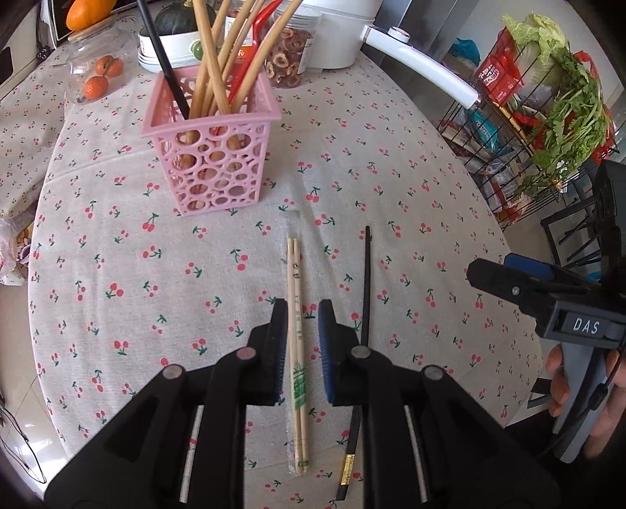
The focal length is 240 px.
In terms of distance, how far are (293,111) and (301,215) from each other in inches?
5.90

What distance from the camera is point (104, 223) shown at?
162 mm

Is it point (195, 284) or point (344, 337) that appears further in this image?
point (195, 284)

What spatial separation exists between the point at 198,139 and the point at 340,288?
147 millimetres

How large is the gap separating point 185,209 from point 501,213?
0.57 metres

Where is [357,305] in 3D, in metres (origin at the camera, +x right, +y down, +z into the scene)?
(0.044, 0.047, 0.185)

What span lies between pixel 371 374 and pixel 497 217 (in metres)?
0.55

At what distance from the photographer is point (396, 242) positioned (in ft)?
0.72

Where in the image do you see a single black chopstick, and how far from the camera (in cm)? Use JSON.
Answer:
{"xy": [365, 298], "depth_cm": 18.9}

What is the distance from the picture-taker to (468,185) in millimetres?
287

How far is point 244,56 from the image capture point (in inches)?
9.05

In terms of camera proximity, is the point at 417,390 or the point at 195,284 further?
the point at 195,284

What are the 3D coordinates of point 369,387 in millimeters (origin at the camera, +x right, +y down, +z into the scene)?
(20, 41, 59)

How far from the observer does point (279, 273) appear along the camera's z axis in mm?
183

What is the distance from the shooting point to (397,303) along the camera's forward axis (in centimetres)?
19.3

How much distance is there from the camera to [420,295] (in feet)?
0.66

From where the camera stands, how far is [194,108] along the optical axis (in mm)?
133

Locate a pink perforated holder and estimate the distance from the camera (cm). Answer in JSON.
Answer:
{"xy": [213, 157], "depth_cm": 13.6}

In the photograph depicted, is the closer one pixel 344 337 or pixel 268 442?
pixel 344 337
